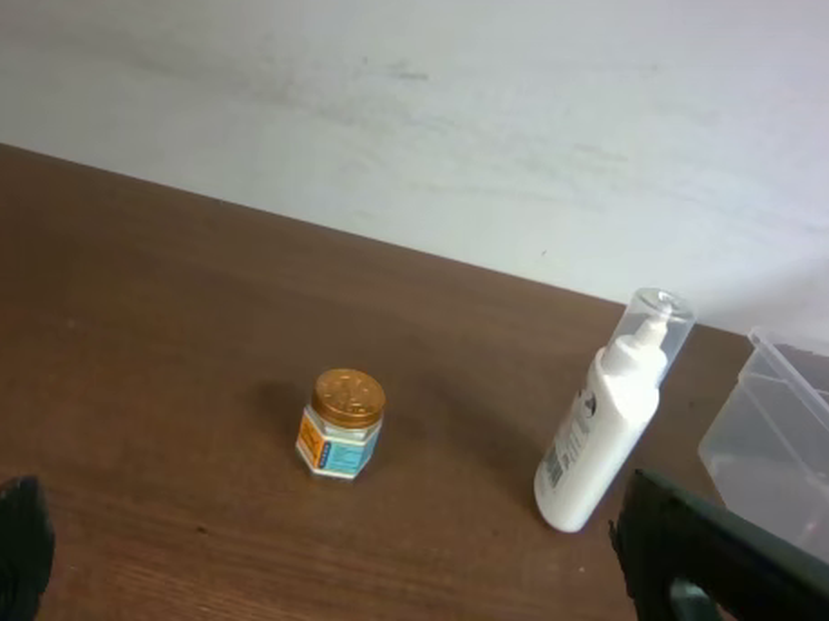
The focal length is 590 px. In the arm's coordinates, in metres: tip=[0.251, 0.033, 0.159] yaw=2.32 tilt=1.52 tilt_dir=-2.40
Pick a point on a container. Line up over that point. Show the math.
Container: pixel (811, 440)
Spot straight below the gripper: below the picture
Offset right in the picture: about 0.273 m
Offset up in the picture: about 0.166 m
Picture right, in the arm's axes = (cos(yaw), sin(yaw)) = (cos(2.32), sin(2.32)) = (-0.681, 0.732)
Picture up, in the arm's axes = (-sin(yaw), cos(yaw)) = (-0.732, -0.681)
Move = offset right * picture right + offset up * picture up = 0.273 * (-0.681, 0.732) + 0.166 * (-0.732, -0.681) = (-0.307, 0.087) m
Target = tip + move = (0.251, 0.033) + (-0.307, 0.087) = (-0.056, 0.120) m
Distance to move = sqrt((-0.307)^2 + 0.087^2) = 0.319 m
Lined up to begin with (within 0.02 m)? 0.319 >= 0.02, so no
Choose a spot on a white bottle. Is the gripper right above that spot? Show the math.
White bottle: pixel (614, 406)
Spot straight below the gripper: below the picture
Offset right in the picture: about 0.151 m
Offset up in the picture: about 0.153 m
Picture right, in the arm's axes = (cos(yaw), sin(yaw)) = (cos(2.32), sin(2.32)) = (-0.681, 0.732)
Picture up, in the arm's axes = (-sin(yaw), cos(yaw)) = (-0.732, -0.681)
Move = offset right * picture right + offset up * picture up = 0.151 * (-0.681, 0.732) + 0.153 * (-0.732, -0.681) = (-0.215, 0.006) m
Target = tip + move = (0.251, 0.033) + (-0.215, 0.006) = (0.036, 0.039) m
Distance to move = sqrt((-0.215)^2 + 0.006^2) = 0.215 m
Lined up (within 0.02 m)? 0.215 >= 0.02, so no
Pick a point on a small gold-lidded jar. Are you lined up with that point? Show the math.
Small gold-lidded jar: pixel (341, 424)
Spot straight below the gripper: below the picture
Offset right in the picture: about 0.028 m
Offset up in the picture: about 0.165 m
Picture right, in the arm's axes = (cos(yaw), sin(yaw)) = (cos(2.32), sin(2.32)) = (-0.681, 0.732)
Picture up, in the arm's axes = (-sin(yaw), cos(yaw)) = (-0.732, -0.681)
Move = offset right * picture right + offset up * picture up = 0.028 * (-0.681, 0.732) + 0.165 * (-0.732, -0.681) = (-0.140, -0.092) m
Target = tip + move = (0.251, 0.033) + (-0.140, -0.092) = (0.111, -0.059) m
Distance to move = sqrt((-0.140)^2 + (-0.092)^2) = 0.168 m
Lined up (within 0.02 m)? 0.168 >= 0.02, so no
